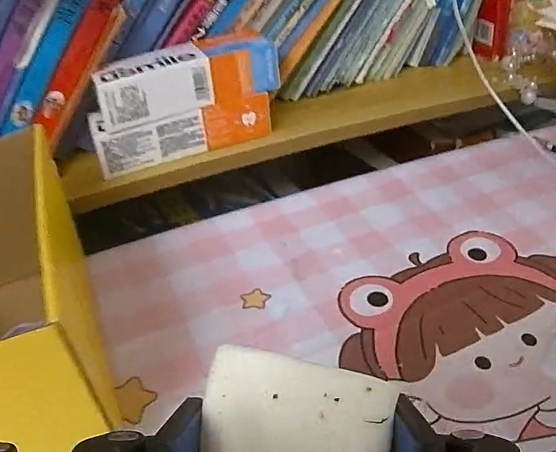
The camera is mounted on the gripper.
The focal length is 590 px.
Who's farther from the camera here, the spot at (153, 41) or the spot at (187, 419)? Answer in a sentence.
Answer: The spot at (153, 41) sits farther back.
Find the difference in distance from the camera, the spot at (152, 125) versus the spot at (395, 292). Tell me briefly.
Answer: About 6.7 centimeters.
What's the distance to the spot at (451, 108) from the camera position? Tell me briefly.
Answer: Looks like 53.2 centimeters.
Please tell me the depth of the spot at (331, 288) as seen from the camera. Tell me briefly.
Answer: Approximately 39.3 centimeters.
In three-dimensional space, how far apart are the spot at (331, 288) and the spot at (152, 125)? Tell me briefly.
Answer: approx 18.9 centimeters
